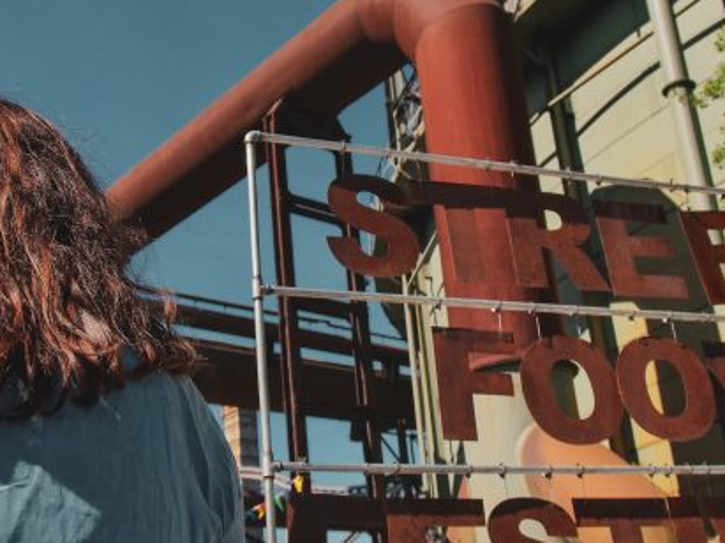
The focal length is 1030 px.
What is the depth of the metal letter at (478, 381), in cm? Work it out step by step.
Endpoints: (473, 329), (473, 441)
Physical size ≈ 39.5 cm
Size in the image = 441 − 329 = 112 px
Distance from the camera = focal length × physical size ÷ size in the image = 1030 × 39.5 ÷ 112 = 363.3 cm
